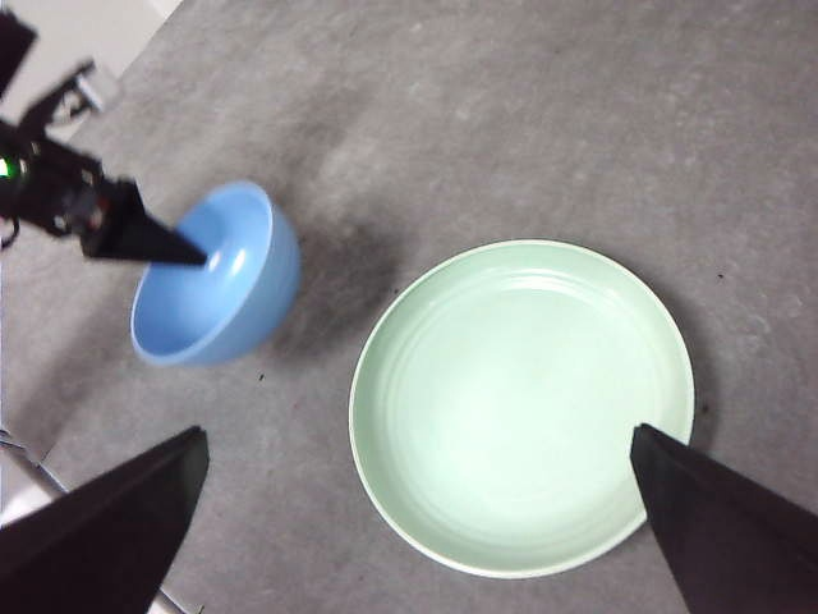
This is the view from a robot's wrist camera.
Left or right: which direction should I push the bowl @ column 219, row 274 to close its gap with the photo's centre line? right
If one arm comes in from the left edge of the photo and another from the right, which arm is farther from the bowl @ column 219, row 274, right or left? right
